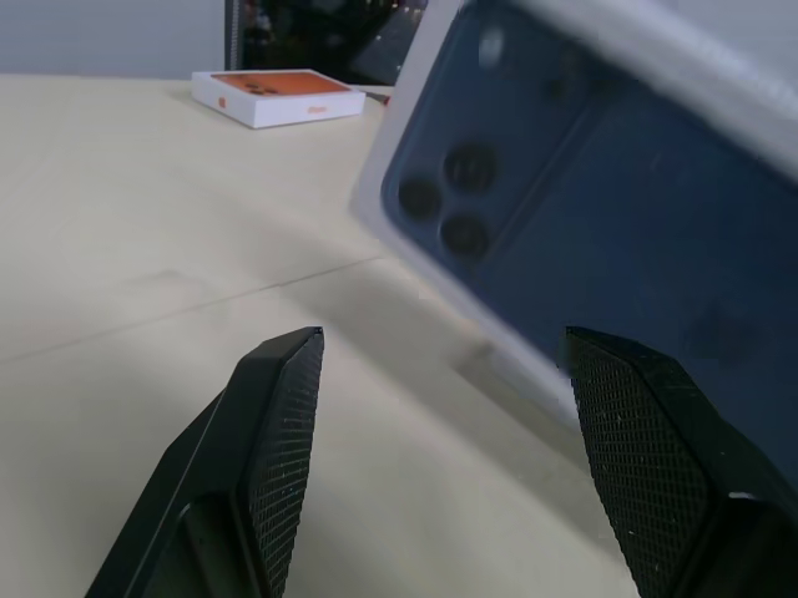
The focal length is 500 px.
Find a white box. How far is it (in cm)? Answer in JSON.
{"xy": [262, 99], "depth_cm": 48.5}
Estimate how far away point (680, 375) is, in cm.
7.4
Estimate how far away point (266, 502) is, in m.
0.065
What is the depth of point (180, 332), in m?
0.243
